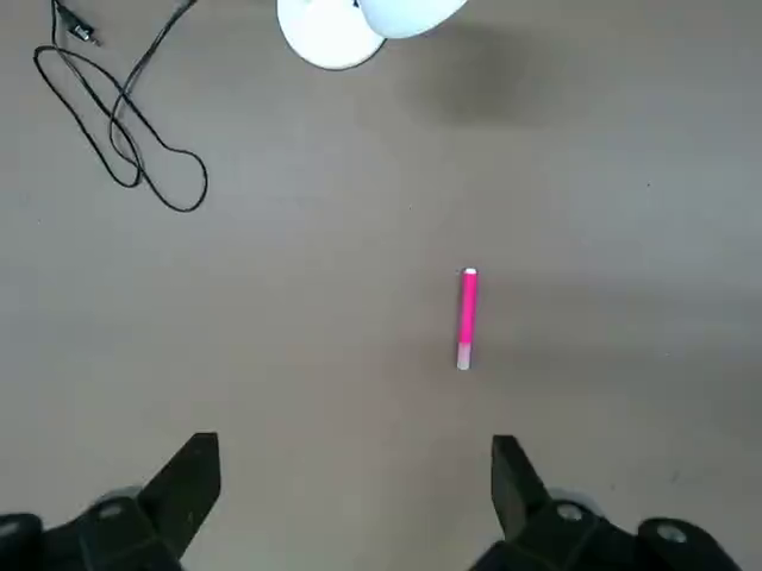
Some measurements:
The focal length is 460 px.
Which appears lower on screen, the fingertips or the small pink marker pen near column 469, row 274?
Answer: In the photo, the fingertips appear lower than the small pink marker pen near column 469, row 274.
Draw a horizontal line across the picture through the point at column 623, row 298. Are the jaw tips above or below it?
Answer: The jaw tips appear below the point at column 623, row 298 in the picture.
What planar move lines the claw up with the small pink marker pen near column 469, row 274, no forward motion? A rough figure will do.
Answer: Approximately 11 cm to the right and 2 cm up.
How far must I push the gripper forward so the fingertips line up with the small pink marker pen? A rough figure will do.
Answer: Roughly 43 cm.
